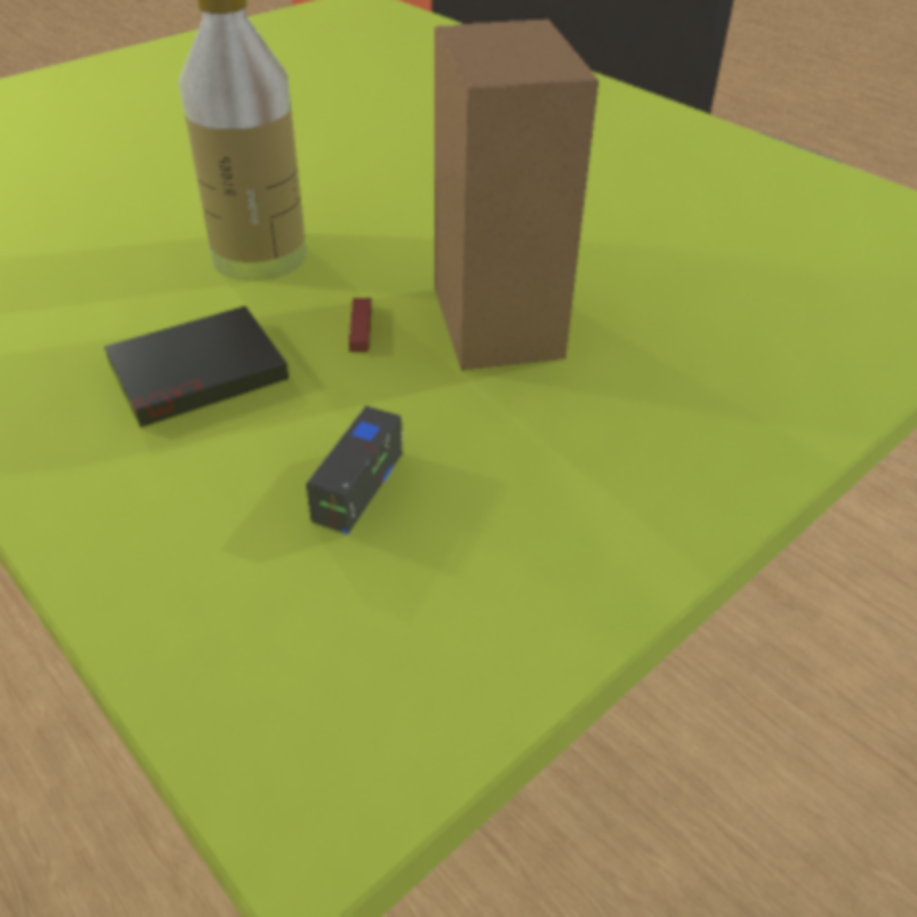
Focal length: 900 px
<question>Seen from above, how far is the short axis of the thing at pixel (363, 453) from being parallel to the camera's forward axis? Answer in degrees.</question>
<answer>68</answer>
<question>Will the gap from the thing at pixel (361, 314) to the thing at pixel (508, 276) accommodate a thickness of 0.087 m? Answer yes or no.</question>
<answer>No</answer>
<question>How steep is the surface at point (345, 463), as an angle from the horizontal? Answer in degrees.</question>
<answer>0</answer>
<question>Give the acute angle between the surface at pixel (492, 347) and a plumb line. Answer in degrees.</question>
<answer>0</answer>
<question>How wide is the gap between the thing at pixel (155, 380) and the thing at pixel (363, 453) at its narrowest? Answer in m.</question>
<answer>0.077</answer>
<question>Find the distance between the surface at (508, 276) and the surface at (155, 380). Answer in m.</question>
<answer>0.215</answer>
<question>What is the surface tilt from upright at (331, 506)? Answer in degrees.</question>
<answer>0</answer>
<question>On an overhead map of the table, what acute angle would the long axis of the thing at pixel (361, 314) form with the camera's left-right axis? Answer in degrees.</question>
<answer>88</answer>
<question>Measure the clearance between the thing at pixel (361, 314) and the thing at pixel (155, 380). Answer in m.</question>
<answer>0.043</answer>
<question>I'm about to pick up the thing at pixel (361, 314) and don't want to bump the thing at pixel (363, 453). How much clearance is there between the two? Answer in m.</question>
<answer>0.086</answer>
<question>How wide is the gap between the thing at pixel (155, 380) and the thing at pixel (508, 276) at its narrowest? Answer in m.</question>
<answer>0.105</answer>
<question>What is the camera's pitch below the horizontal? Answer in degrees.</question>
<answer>44</answer>
